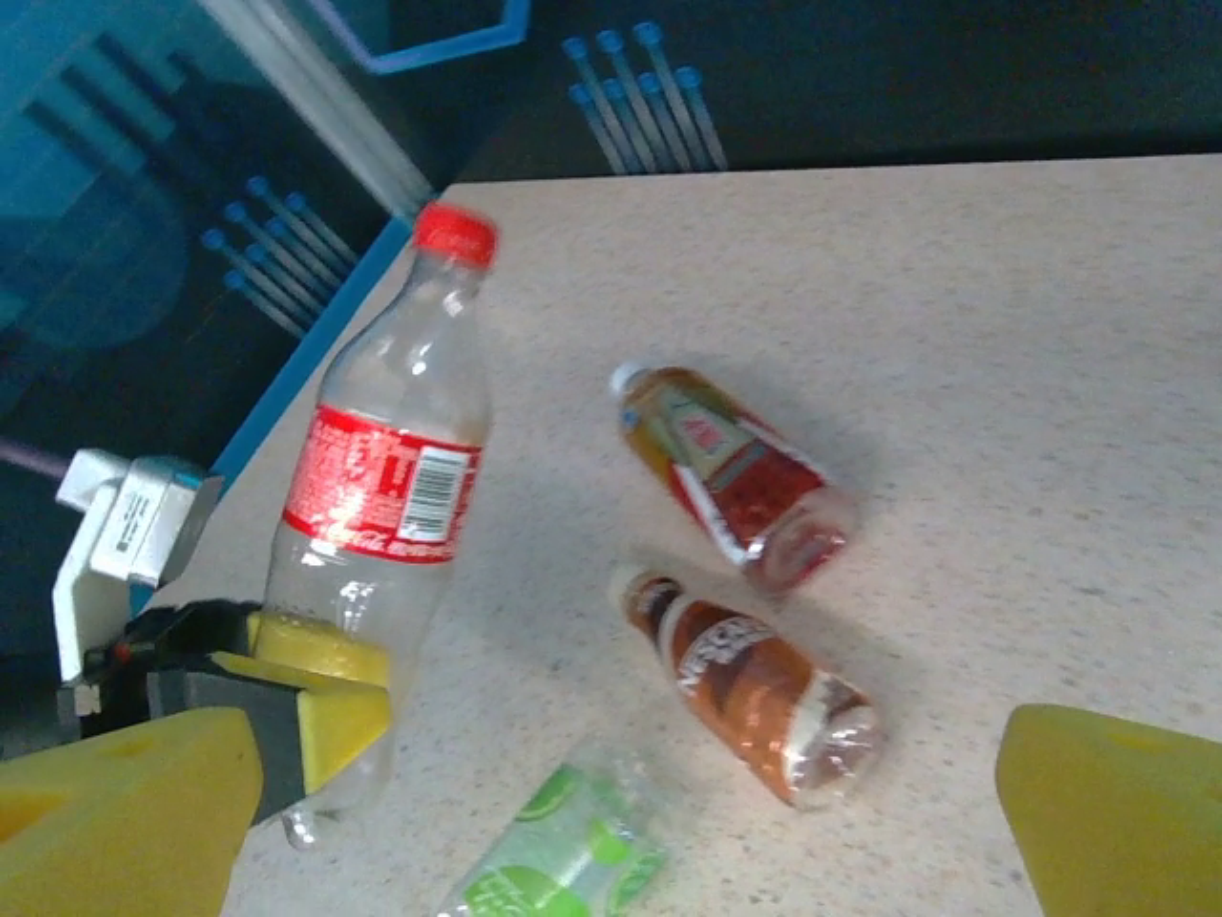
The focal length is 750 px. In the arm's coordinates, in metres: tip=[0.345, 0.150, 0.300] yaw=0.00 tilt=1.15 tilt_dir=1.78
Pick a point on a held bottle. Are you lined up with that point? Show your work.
Held bottle: at (384, 497)
Spot straight below the gripper: below the image
Error right in the image ≈ -0.124 m
Error up in the image ≈ 0.120 m
Image right, in the arm's axes = (cos(yaw), sin(yaw)) = (cos(0.00), sin(0.00)) = (1.000, 0.000)
Image up, in the arm's axes = (-sin(yaw), cos(yaw)) = (0.000, 1.000)
Move = error right × image right + error up × image up = -0.124 × (1.000, 0.000) + 0.120 × (0.000, 1.000) = (-0.124, 0.120) m
Goal = tip + move = (0.345, 0.150) + (-0.124, 0.120) = (0.221, 0.270) m
Length of the move = √((-0.124)² + 0.120²) = 0.173 m
Lined up (within 0.02 m)? 0.173 ≥ 0.02, so no
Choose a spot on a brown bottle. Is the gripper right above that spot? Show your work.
Brown bottle: at (755, 690)
Spot straight below the gripper: below the image
Error right in the image ≈ -0.044 m
Error up in the image ≈ 0.089 m
Image right, in the arm's axes = (cos(yaw), sin(yaw)) = (cos(0.00), sin(0.00)) = (1.000, 0.000)
Image up, in the arm's axes = (-sin(yaw), cos(yaw)) = (0.000, 1.000)
Move = error right × image right + error up × image up = -0.044 × (1.000, 0.000) + 0.089 × (0.000, 1.000) = (-0.044, 0.089) m
Goal = tip + move = (0.345, 0.150) + (-0.044, 0.089) = (0.301, 0.239) m
Length of the move = √((-0.044)² + 0.089²) = 0.099 m
Lined up (within 0.02 m)? 0.099 ≥ 0.02, so no
